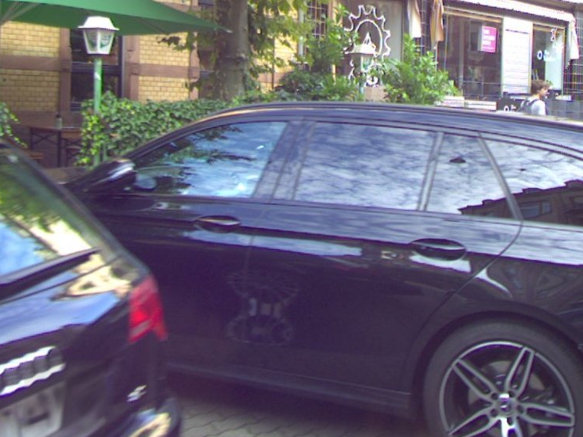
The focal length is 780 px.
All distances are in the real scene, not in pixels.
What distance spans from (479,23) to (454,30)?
870 mm

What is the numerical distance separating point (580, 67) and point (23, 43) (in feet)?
51.6

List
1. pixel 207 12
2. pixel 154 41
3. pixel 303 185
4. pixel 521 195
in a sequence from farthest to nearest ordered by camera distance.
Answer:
pixel 154 41, pixel 207 12, pixel 303 185, pixel 521 195

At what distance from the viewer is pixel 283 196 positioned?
3.54 meters

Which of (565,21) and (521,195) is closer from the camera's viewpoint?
(521,195)

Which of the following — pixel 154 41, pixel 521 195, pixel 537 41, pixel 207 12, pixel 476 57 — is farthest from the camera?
pixel 537 41

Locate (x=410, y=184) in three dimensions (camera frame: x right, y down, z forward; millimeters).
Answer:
(727, -202, 4797)

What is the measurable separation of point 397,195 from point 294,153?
1.52 meters

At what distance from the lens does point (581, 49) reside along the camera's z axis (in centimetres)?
2099

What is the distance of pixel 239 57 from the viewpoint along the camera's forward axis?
10263 millimetres

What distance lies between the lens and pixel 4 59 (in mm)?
11163

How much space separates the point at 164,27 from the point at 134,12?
192 centimetres

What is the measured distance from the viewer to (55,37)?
1162 cm

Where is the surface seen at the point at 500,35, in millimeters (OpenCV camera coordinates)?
(5643, -4754, 20651)

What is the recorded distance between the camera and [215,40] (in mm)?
10452

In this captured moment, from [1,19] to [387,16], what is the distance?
9625 millimetres

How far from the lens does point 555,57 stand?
840 inches

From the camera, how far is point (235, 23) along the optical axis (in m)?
10.2

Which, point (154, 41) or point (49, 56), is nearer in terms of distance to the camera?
point (49, 56)

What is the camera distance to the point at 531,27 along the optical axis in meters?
19.7

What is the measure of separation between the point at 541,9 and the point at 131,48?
39.1 ft

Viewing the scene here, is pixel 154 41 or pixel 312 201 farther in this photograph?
pixel 154 41

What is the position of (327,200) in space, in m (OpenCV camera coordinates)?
(0.16, -0.08, 3.47)
